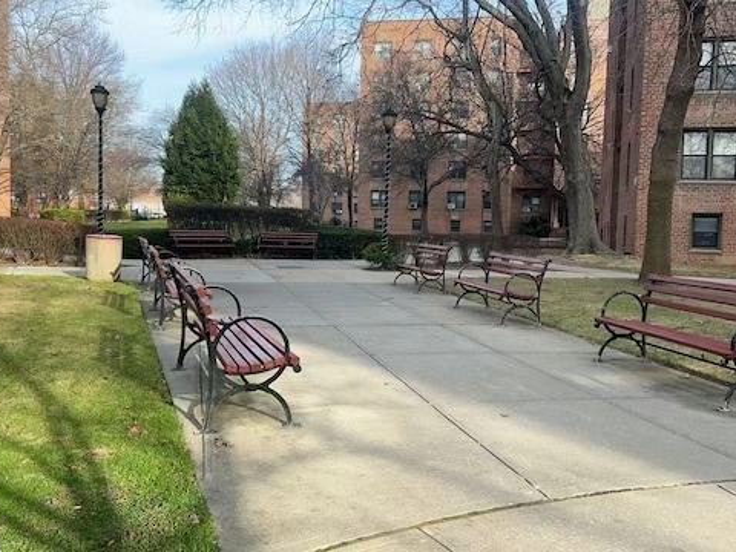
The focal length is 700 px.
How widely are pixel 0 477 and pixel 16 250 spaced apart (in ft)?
46.3

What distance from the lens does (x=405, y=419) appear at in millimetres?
5130

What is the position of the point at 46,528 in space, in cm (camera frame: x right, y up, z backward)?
(-143, -113, -319)

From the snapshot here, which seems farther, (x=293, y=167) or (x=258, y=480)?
(x=293, y=167)

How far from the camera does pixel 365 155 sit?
53449mm

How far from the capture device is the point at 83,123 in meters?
43.9

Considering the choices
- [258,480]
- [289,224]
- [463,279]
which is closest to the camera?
[258,480]

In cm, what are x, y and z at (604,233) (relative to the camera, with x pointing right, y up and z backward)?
(1239, 221, -3625)

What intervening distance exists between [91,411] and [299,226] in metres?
20.2

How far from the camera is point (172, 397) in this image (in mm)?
5545

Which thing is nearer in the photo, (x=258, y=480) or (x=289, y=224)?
(x=258, y=480)

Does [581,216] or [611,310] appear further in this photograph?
[581,216]

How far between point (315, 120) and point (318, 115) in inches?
17.1

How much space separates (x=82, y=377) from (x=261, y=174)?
4330 centimetres

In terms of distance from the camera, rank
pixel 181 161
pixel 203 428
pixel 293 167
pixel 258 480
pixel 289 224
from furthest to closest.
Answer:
pixel 293 167
pixel 181 161
pixel 289 224
pixel 203 428
pixel 258 480

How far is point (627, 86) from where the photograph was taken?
30.3 metres

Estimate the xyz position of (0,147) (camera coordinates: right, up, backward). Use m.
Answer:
(-18.18, 6.35, -35.49)

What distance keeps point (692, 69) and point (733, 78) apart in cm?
1328

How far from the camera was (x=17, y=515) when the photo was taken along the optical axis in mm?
3277

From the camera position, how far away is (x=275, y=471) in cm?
407

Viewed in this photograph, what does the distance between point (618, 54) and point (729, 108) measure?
906 cm

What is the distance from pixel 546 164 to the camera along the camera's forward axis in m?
50.9

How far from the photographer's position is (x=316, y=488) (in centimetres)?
382
